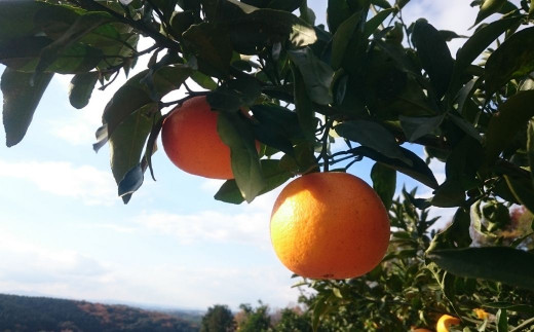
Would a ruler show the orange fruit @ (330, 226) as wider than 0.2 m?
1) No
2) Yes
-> 1)
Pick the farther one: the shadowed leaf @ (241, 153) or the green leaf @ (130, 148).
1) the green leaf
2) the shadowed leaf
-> 1)
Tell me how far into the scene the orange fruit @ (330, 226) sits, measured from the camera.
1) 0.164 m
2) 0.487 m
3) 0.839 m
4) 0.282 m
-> 2)
